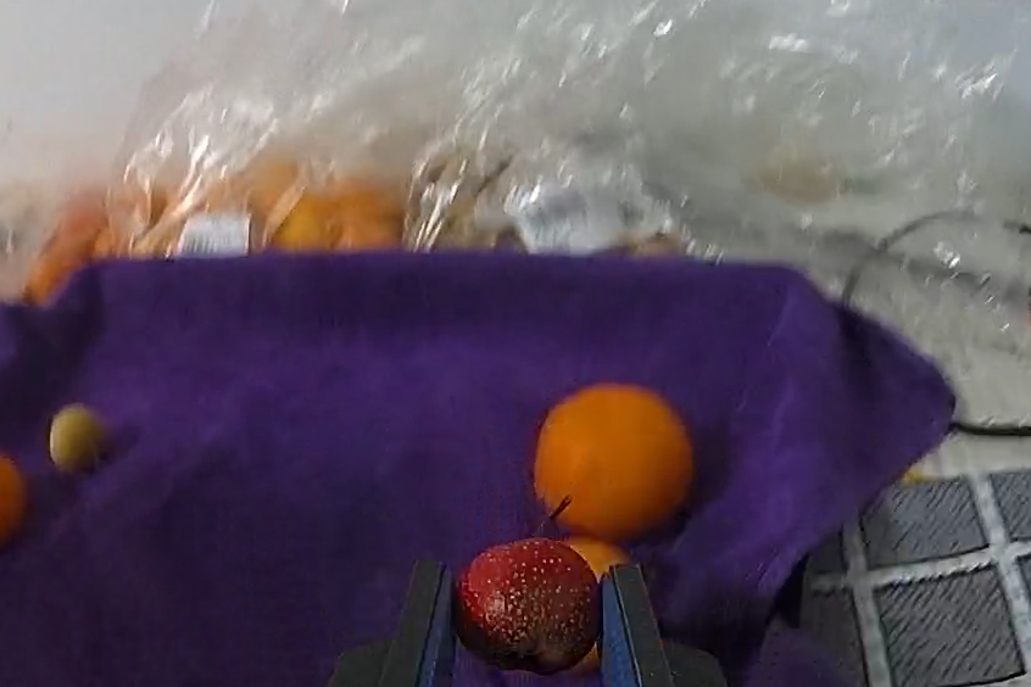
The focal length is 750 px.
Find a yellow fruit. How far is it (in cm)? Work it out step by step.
Location: (617, 453)
Opposite edges: (535, 462), (692, 462)
Apparent span = 692 - 535 = 157 px
Actual span ~ 4.0 cm
Distance from the camera = focal length * actual span / apparent span = 750 * 4.0 / 157 = 19.1 cm
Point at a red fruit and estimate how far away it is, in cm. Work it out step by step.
Location: (528, 597)
Opposite edges: (527, 539), (527, 669)
Apparent span = 669 - 539 = 130 px
Actual span ~ 2.0 cm
Distance from the camera = focal length * actual span / apparent span = 750 * 2.0 / 130 = 11.5 cm
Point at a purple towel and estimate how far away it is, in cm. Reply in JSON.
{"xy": [318, 426], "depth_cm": 25.7}
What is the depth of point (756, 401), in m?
0.216
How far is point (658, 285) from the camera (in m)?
0.245
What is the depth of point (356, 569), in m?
0.206
